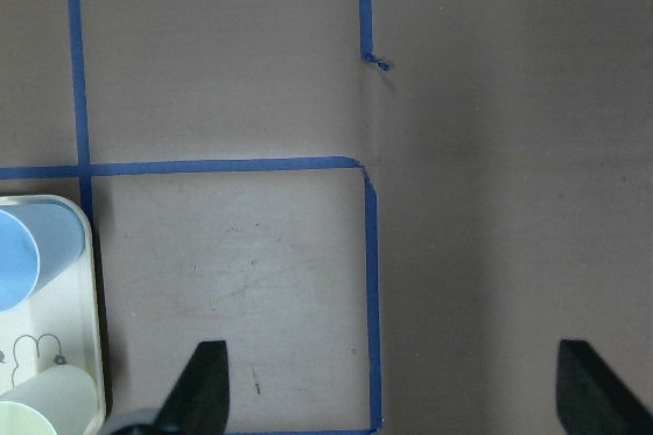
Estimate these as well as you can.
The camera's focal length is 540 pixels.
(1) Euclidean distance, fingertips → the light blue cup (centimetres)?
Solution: Approximately 40.9 cm
